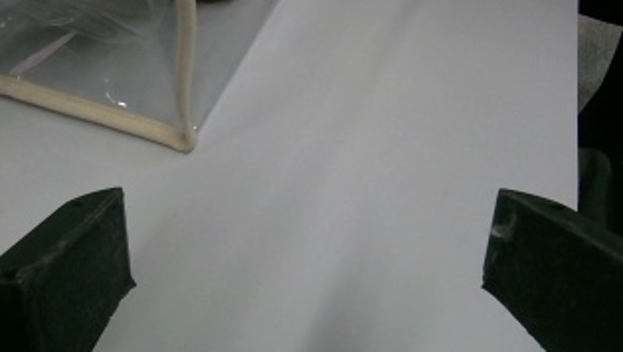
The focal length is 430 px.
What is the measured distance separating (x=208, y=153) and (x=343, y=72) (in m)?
0.106

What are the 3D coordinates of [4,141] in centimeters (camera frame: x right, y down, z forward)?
(-15.8, -1.8, 20.5)

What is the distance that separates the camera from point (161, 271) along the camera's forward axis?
0.590ft

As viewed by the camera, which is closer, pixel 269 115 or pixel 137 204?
pixel 137 204

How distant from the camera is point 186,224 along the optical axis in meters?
0.195

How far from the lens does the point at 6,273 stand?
6.1 centimetres

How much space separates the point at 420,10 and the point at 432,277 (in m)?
0.216

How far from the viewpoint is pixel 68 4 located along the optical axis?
27.7 cm

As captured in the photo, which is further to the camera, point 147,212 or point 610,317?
point 147,212

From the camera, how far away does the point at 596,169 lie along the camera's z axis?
1.280 feet

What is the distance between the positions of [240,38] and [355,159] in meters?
0.118

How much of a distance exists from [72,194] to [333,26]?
0.668 ft

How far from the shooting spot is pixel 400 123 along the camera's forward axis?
25.5 cm

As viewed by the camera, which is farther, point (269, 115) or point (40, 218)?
point (269, 115)

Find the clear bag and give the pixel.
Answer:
(48, 40)

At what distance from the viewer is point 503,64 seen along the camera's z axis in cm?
30.3

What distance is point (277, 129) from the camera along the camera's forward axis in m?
0.239

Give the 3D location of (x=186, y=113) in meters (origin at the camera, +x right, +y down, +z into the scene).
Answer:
(-0.063, -0.032, 0.213)
